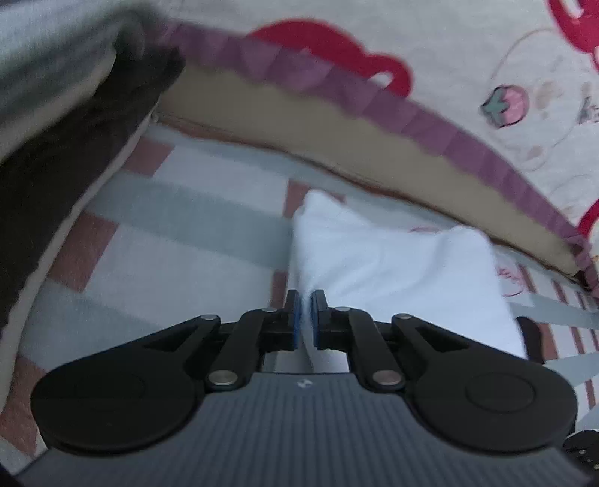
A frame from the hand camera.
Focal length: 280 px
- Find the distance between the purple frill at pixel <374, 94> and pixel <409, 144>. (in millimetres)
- 82 millimetres
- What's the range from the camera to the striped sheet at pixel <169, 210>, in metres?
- 0.228 metres
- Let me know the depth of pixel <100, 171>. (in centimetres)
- 16.2 centimetres
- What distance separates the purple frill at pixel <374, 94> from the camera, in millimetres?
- 286 millimetres
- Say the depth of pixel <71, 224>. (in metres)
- 0.163 metres
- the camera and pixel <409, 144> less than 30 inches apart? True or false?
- true
